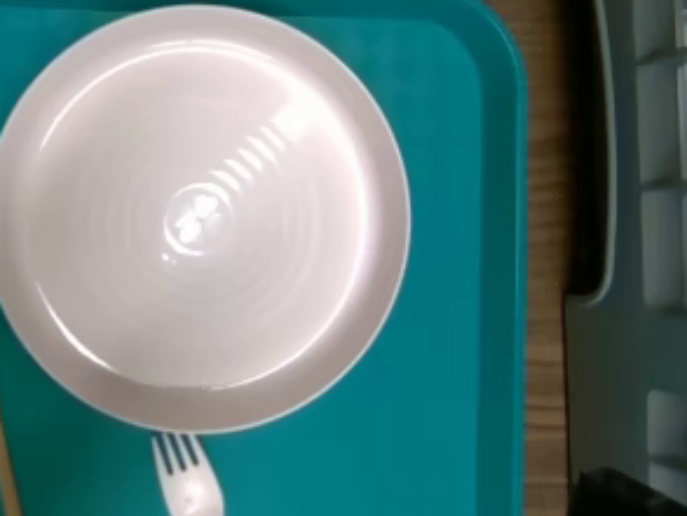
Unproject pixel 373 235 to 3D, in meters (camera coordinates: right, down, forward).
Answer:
(0.013, -0.010, 0.361)

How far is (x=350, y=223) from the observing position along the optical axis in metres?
0.361

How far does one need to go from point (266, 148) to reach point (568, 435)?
210 millimetres

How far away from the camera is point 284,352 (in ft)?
1.168

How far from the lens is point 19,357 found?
0.326 metres

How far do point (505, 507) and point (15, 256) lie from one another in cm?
25.7

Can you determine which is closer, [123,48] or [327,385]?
[123,48]

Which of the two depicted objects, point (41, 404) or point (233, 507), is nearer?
point (41, 404)

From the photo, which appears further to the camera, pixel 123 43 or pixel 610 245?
pixel 610 245

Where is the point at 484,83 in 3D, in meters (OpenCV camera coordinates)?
(0.065, -0.084, 0.379)

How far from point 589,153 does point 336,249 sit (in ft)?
0.462

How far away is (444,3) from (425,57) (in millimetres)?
26

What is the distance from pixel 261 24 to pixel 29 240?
14.0 cm

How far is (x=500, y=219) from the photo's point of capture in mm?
379

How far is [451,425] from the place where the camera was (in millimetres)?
387

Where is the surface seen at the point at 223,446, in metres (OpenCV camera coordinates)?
(-0.056, 0.088, 0.354)

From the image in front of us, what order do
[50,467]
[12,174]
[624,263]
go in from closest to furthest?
[12,174] → [50,467] → [624,263]

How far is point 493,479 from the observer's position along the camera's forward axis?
38.8 cm

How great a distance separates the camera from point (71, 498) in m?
0.336

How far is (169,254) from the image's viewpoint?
339mm

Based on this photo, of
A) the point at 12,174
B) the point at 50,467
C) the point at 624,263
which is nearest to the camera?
the point at 12,174

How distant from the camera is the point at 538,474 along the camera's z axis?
40.6cm

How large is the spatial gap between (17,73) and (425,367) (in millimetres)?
235
